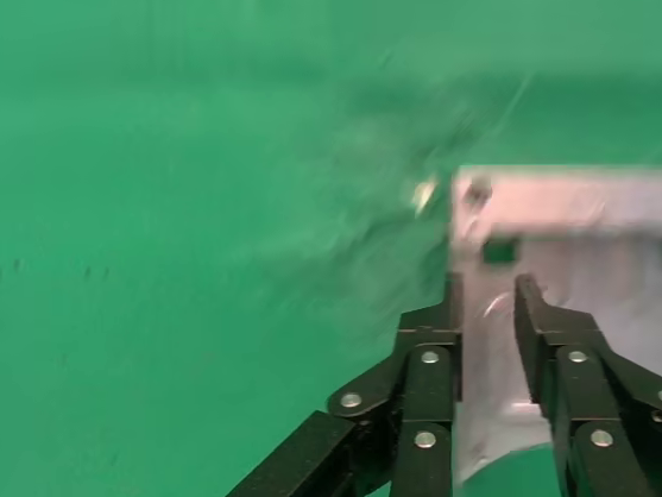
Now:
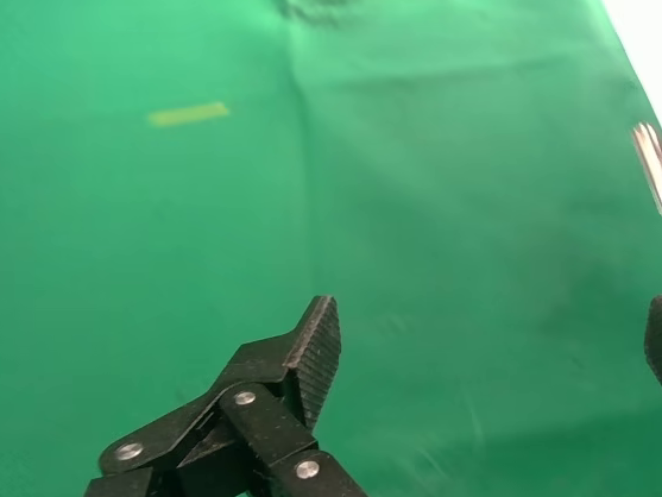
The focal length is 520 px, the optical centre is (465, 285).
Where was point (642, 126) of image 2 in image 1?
out of view
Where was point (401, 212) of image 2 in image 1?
out of view
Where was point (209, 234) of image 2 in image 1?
out of view
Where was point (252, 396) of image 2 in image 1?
on the gripper
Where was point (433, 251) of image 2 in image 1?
out of view
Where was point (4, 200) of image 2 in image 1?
out of view
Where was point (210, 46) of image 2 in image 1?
out of view
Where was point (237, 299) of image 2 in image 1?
out of view
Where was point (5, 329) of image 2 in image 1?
out of view
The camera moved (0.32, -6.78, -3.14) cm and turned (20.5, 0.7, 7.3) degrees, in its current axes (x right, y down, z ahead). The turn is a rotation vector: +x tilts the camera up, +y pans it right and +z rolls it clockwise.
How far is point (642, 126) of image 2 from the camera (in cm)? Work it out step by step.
Match in image 1: out of view, so can't triangulate
Depth ≈ 33.6 cm
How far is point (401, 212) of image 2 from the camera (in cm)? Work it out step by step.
Match in image 1: out of view, so can't triangulate
Depth ≈ 30.6 cm
